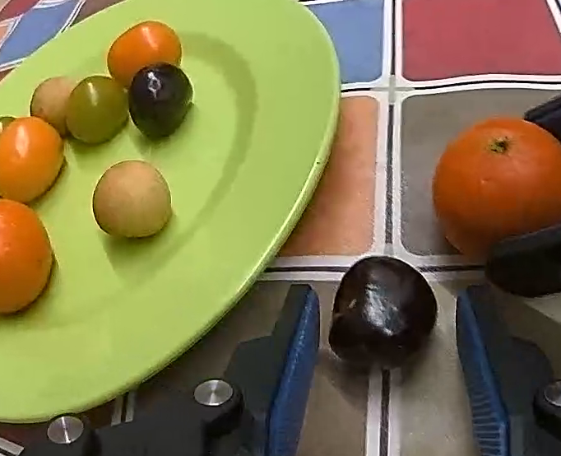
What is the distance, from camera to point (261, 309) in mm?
149

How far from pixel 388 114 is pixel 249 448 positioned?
0.433ft

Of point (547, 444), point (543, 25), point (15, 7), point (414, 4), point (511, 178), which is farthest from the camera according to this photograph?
point (15, 7)

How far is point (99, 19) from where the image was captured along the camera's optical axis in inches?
10.16

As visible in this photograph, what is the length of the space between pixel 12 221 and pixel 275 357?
11.5 centimetres

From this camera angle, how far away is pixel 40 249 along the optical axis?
0.546ft

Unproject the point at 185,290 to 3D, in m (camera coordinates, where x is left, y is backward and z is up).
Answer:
(0.027, -0.140, -0.018)

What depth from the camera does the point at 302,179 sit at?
0.145m

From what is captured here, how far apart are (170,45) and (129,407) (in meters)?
0.147

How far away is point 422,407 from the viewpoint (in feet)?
0.389

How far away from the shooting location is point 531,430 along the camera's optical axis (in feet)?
0.229

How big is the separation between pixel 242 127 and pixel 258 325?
0.075 m

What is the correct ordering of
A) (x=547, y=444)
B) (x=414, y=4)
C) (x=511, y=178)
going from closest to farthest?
(x=547, y=444) < (x=511, y=178) < (x=414, y=4)

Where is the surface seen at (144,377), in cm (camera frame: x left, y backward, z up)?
(3.7, -12.5, -3.9)

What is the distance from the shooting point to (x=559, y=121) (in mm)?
122

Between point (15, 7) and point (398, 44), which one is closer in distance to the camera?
point (398, 44)

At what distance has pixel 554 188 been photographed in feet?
0.359

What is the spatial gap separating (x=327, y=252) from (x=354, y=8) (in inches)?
5.24

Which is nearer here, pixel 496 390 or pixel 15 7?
pixel 496 390

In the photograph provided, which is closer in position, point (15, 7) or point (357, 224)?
point (357, 224)

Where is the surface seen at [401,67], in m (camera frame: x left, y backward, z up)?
(-0.047, -0.189, 0.064)

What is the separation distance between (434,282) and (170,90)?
11.9 centimetres

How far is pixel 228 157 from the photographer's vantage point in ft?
0.591
